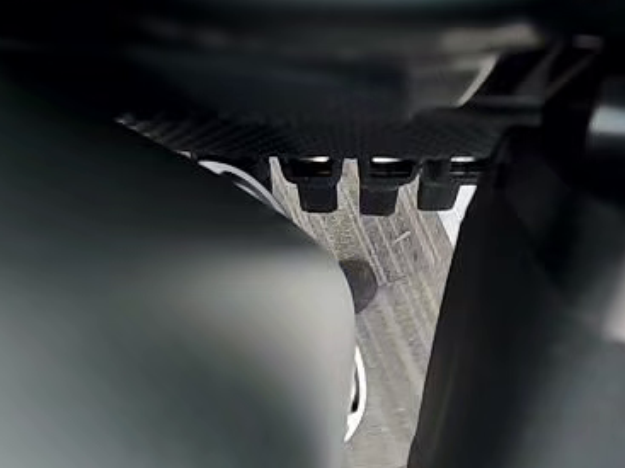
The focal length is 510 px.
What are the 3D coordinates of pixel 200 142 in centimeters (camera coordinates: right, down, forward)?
(-1.8, -1.5, 8.7)

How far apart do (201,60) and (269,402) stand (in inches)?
1.89

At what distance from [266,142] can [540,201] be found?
0.164ft

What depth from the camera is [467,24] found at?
49 mm

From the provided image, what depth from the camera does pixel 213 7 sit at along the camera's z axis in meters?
0.051

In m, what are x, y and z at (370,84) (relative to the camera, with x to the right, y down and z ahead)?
(0.007, -0.017, 0.059)

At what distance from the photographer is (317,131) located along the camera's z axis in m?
0.078

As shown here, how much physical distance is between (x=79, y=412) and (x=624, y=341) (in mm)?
51

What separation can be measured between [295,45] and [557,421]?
0.146ft

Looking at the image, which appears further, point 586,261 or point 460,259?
point 460,259

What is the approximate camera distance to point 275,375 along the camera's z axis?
79mm

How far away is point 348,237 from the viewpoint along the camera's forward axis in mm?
635

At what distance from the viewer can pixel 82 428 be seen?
1.99 inches

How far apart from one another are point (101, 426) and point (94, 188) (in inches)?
1.07

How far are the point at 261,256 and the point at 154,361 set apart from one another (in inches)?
1.20

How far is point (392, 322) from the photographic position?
603 millimetres

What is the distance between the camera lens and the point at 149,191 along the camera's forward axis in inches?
2.69

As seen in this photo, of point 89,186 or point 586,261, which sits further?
point 89,186

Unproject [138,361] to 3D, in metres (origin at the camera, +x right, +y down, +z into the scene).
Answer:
(-0.019, 0.014, 0.057)

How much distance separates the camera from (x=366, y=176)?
0.409 feet
